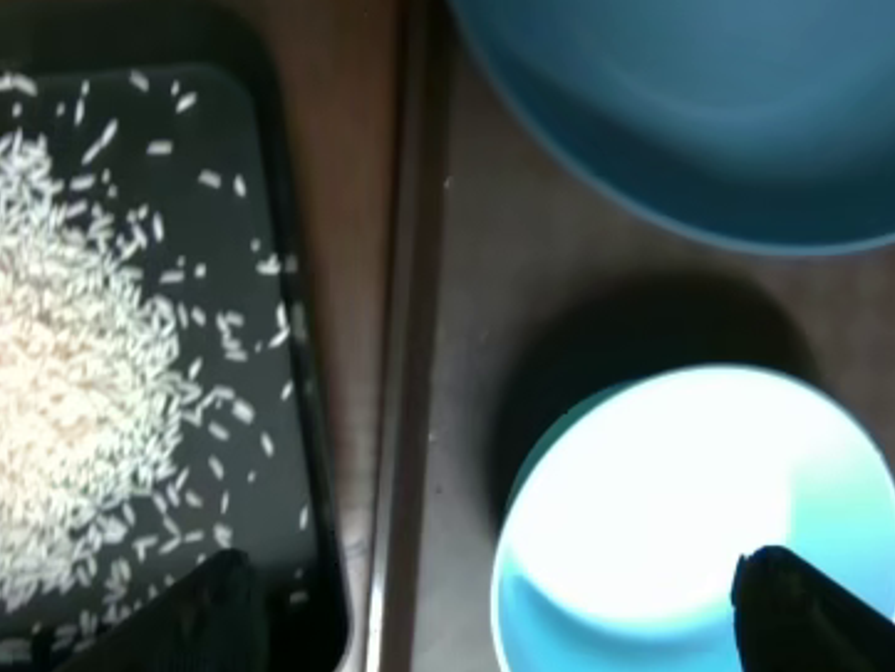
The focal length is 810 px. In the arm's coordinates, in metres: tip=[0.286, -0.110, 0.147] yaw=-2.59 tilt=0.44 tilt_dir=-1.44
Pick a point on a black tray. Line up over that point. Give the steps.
Black tray: pixel (167, 35)
Where the gripper would land: (397, 386)
Offset right in the picture ≈ -0.065 m
Offset up in the picture ≈ 0.101 m
Picture right, in the arm's axes = (cos(yaw), sin(yaw)) = (cos(-2.59), sin(-2.59)) = (-0.852, -0.524)
Picture up, in the arm's axes = (-sin(yaw), cos(yaw)) = (0.524, -0.852)
Move = offset right · picture right + offset up · picture up = -0.065 · (-0.852, -0.524) + 0.101 · (0.524, -0.852) = (0.108, -0.052) m
Target = tip + move = (0.286, -0.110) + (0.108, -0.052) = (0.394, -0.162) m
Distance to move = √(0.108² + (-0.052)²) = 0.120 m
Lined up to begin with (within 0.02 m)? 0.120 ≥ 0.02, so no
